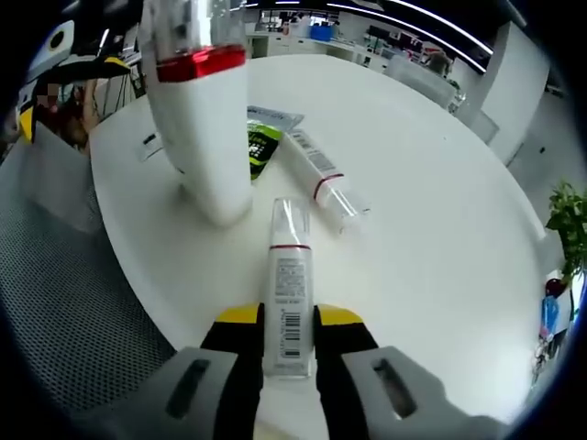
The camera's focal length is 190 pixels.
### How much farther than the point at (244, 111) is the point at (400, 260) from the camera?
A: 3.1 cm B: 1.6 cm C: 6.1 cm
C

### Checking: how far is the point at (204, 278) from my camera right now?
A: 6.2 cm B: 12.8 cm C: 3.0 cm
B

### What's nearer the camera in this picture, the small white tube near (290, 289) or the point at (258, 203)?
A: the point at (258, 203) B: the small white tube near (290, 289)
B

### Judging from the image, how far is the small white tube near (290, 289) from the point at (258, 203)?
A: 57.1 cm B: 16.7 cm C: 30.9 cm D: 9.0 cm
D

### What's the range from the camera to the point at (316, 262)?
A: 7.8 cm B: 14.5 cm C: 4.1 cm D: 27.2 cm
B

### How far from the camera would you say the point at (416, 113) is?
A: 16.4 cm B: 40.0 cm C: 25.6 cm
B

